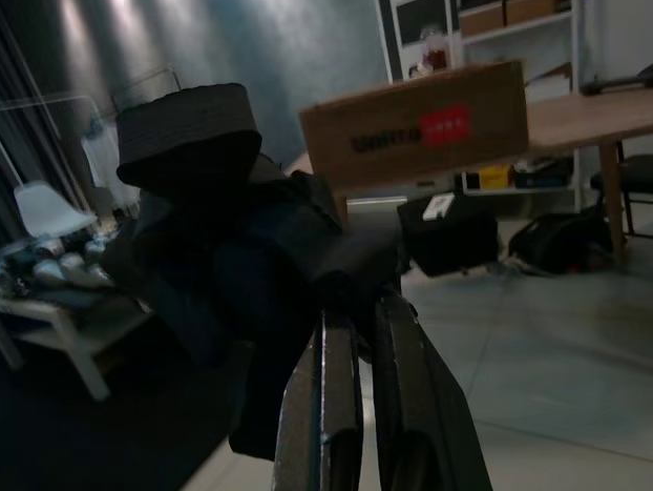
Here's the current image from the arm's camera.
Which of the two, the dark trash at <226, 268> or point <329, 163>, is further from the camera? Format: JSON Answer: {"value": "point <329, 163>"}
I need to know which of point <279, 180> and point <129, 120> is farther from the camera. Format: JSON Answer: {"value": "point <279, 180>"}
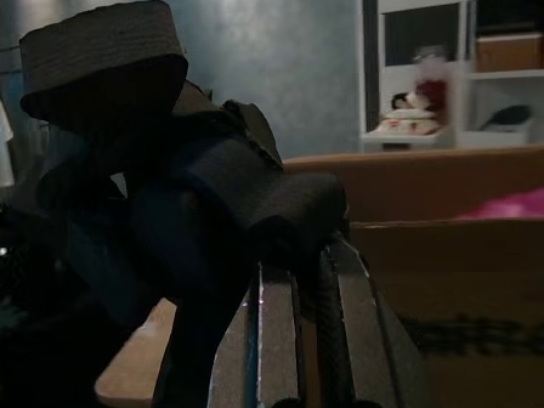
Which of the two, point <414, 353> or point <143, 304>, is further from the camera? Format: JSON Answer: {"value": "point <143, 304>"}
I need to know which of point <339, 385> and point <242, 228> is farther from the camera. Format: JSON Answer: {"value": "point <242, 228>"}
